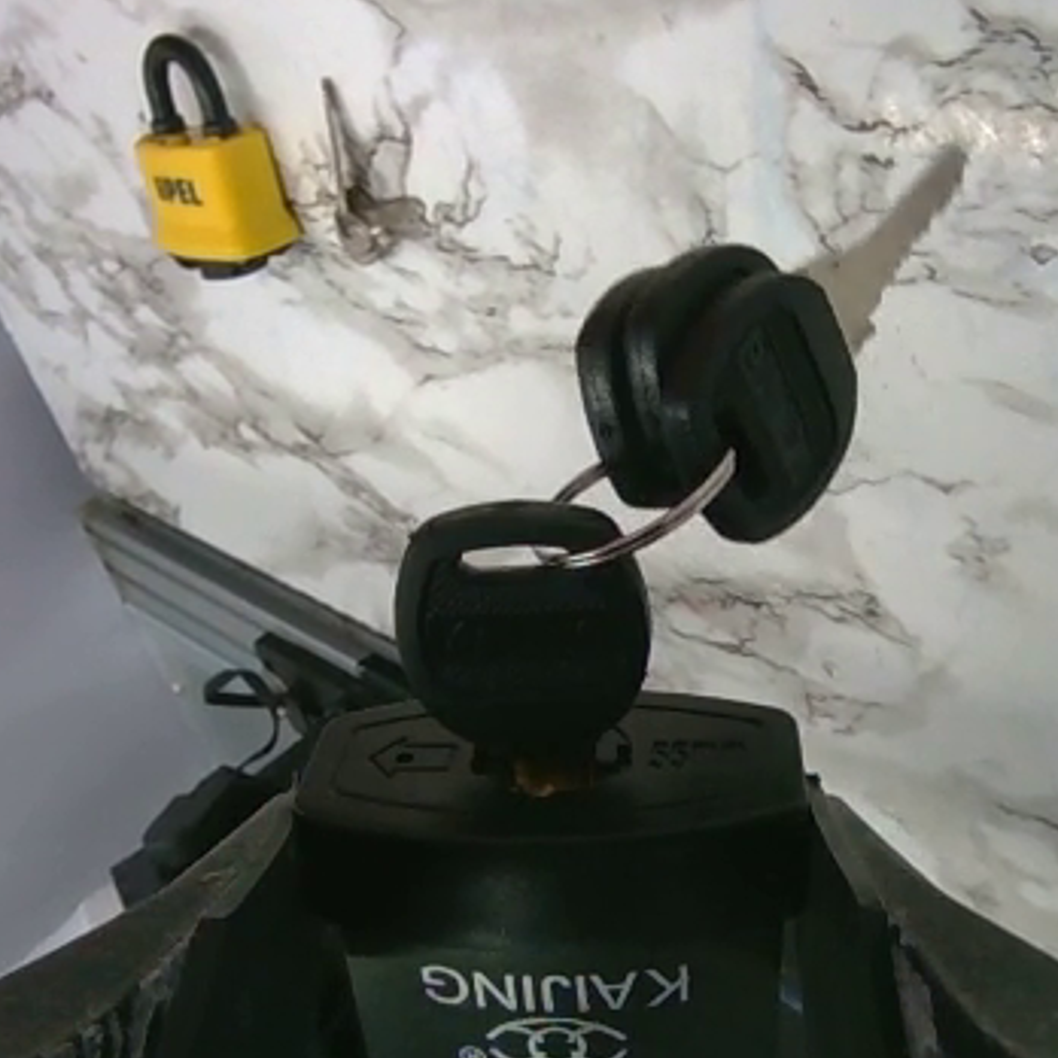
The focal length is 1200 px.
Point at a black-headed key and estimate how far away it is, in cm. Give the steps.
Location: (524, 652)
Edge pixels: (399, 646), (649, 646)
Apparent size = 649 - 399 = 250 px
True size ~ 2.6 cm
Distance = focal length * true size / apparent size = 1200 * 2.6 / 250 = 12.5 cm
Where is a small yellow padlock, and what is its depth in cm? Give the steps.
Location: (220, 205)
Edge pixels: (155, 36), (242, 273)
Apparent size = sqrt((242 - 155)**2 + (273 - 36)**2) = 252 px
True size ~ 7.2 cm
Distance = focal length * true size / apparent size = 1200 * 7.2 / 252 = 34.3 cm
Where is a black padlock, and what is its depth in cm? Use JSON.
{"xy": [563, 956], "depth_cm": 13.2}
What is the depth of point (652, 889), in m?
0.129
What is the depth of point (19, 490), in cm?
70.4
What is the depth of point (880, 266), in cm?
24.5
